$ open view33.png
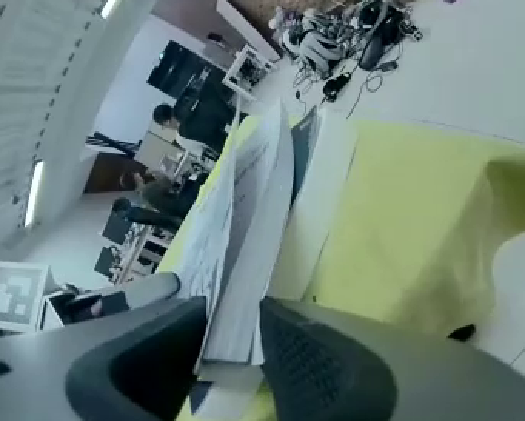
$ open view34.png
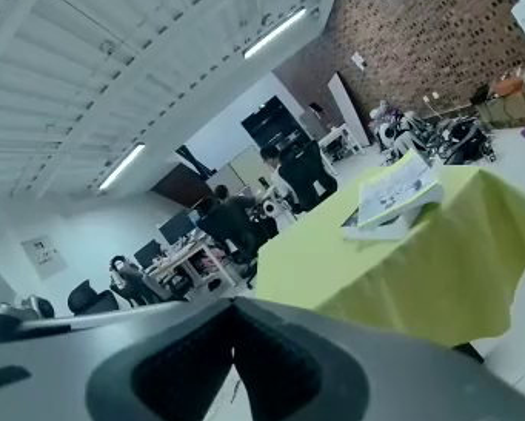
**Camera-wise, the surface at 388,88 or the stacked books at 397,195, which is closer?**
stacked books at 397,195

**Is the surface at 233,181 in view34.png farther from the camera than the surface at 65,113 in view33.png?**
Yes

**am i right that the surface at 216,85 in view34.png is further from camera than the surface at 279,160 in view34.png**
Yes

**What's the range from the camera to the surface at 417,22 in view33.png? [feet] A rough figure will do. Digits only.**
4

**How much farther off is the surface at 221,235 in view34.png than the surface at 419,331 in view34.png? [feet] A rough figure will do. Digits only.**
7

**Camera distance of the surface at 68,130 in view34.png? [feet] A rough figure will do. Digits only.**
8

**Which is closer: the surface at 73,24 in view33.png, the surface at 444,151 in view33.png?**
surface at 444,151 in view33.png

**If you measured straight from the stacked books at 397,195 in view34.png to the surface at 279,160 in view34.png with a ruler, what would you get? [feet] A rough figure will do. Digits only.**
6

